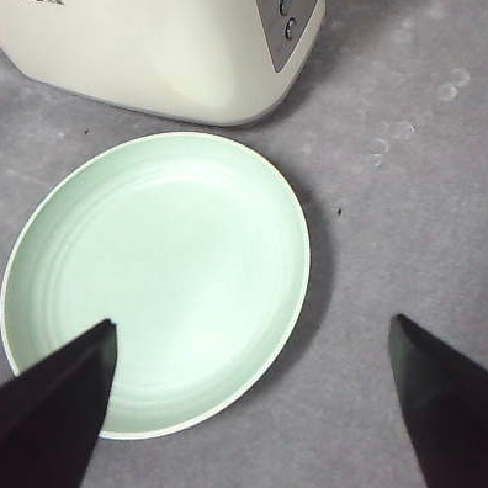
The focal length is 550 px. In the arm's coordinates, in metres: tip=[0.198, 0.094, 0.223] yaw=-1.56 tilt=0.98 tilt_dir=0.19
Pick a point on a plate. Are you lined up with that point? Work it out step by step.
Plate: at (175, 237)
Spot straight below the gripper: (354, 471)
Offset right in the image: about -0.104 m
Offset up in the image: about 0.144 m
Image right, in the arm's axes = (cos(yaw), sin(yaw)) = (cos(-1.56), sin(-1.56)) = (0.011, -1.000)
Image up, in the arm's axes = (-sin(yaw), cos(yaw)) = (1.000, 0.011)
Move = offset right * image right + offset up * image up = -0.104 * (0.011, -1.000) + 0.144 * (1.000, 0.011) = (0.143, 0.106) m
Target = tip + move = (0.198, 0.094) + (0.143, 0.106) = (0.341, 0.200) m
Distance to move = sqrt(0.143^2 + 0.106^2) = 0.178 m
Lined up (within 0.02 m)? 0.178 >= 0.02, so no
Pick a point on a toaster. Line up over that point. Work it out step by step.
Toaster: at (181, 12)
Spot straight below the gripper: (354, 471)
Offset right in the image: about -0.059 m
Offset up in the image: about 0.211 m
Image right, in the arm's axes = (cos(yaw), sin(yaw)) = (cos(-1.56), sin(-1.56)) = (0.011, -1.000)
Image up, in the arm's axes = (-sin(yaw), cos(yaw)) = (1.000, 0.011)
Move = offset right * image right + offset up * image up = -0.059 * (0.011, -1.000) + 0.211 * (1.000, 0.011) = (0.210, 0.061) m
Target = tip + move = (0.198, 0.094) + (0.210, 0.061) = (0.408, 0.155) m
Distance to move = sqrt(0.210^2 + 0.061^2) = 0.219 m
Lined up already (within 0.02 m)? 0.219 >= 0.02, so no
